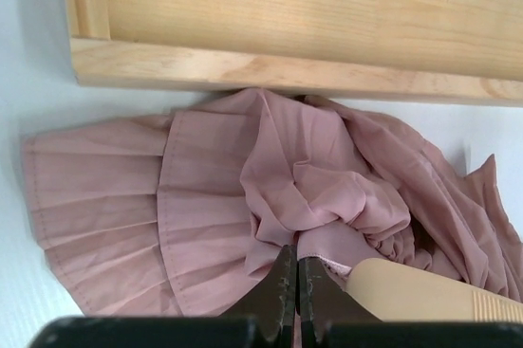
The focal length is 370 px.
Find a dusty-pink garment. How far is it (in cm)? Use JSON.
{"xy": [164, 214], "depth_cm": 24.1}
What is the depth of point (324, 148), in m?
0.268
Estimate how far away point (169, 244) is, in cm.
24.5
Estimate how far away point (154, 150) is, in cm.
23.3
